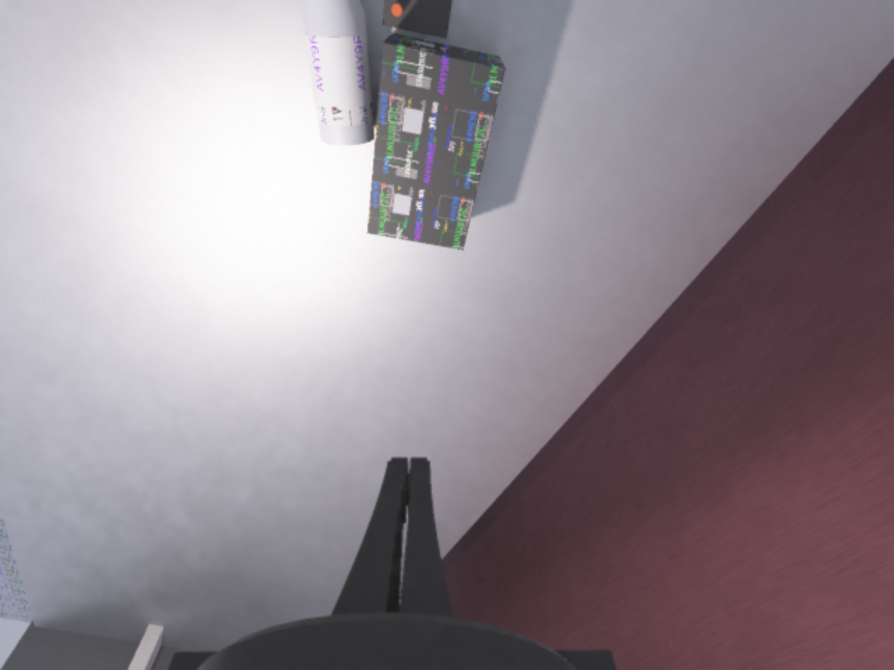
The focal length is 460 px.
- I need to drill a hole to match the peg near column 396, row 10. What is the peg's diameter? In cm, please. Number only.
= 0.7
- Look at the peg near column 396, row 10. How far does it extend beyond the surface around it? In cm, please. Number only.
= 1.0
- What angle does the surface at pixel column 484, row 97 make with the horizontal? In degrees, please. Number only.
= 0
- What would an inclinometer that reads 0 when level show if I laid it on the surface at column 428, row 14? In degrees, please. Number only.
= 0
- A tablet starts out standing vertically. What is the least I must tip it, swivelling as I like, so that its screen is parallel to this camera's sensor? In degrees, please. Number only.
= 52
